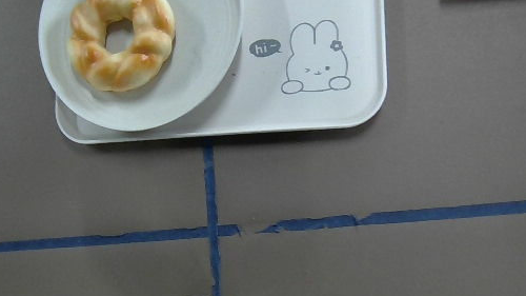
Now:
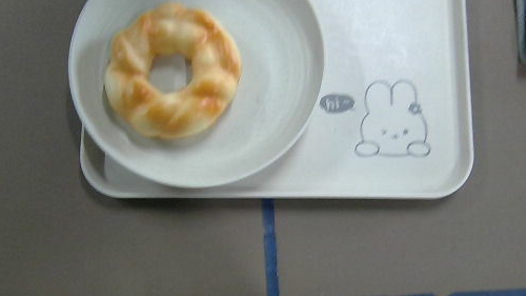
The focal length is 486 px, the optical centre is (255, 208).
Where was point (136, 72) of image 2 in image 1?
[89, 38]
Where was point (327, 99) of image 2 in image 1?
[256, 45]
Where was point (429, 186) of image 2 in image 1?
[348, 116]
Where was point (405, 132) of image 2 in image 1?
[327, 68]
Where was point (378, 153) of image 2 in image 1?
[302, 89]
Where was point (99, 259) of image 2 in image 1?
[76, 196]
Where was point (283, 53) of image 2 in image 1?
[215, 7]
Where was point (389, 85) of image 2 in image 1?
[313, 26]
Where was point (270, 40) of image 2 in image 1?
out of view
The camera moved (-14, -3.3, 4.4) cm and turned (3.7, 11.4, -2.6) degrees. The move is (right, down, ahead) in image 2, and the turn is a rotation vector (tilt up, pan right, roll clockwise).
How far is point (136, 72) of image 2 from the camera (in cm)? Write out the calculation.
In image 1: (89, 38)
Lens distortion: small
Without the rotation = (89, 38) rotated by (-3.7, -11.4, 2.6) degrees = (-15, 49)
Parallax in x = -15 - 136 = -151 px
Pixels from centre = -15 - 255 = -270 px
Depth = (focal length * move right - pixels from centre * move ahead) / parallax = (486 * (-14) - (-270) * 4.4) / (-151) = (-6804 - (-1188)) / (-151) = -5616 / (-151) = 37.2 cm
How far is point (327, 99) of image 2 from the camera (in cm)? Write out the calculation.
In image 1: (256, 45)
Lens distortion: small
Without the rotation = (256, 45) rotated by (-3.7, -11.4, 2.6) degrees = (166, 75)
Parallax in x = 166 - 327 = -161 px
Pixels from centre = 166 - 255 = -89 px
Depth = (focal length * move right - pixels from centre * move ahead) / parallax = (486 * (-14) - (-89) * 4.4) / (-161) = (-6804 - (-391.6)) / (-161) = -6412.4 / (-161) = 39.8 cm
